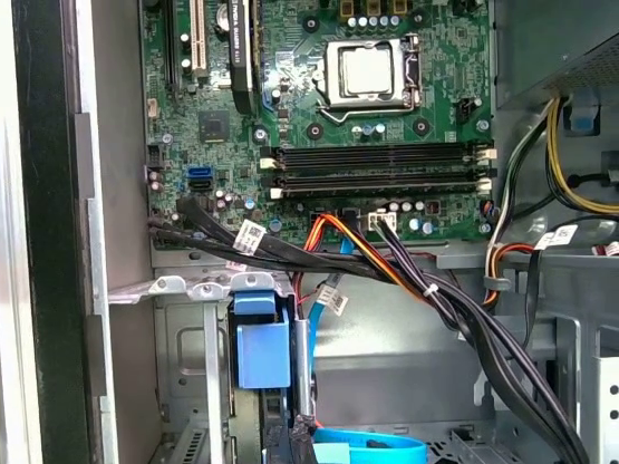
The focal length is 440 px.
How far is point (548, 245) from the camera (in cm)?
24.8
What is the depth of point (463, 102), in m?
0.30
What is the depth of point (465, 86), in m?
0.31
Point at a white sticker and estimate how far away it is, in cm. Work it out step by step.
Location: (251, 233)
Endpoints: (242, 251), (256, 223)
Size in the image = sqrt((256 - 242)**2 + (251 - 223)**2) = 31 px
Real size ~ 1.8 cm
Distance from the camera = focal length * real size / size in the image = 440 * 1.8 / 31 = 25.5 cm
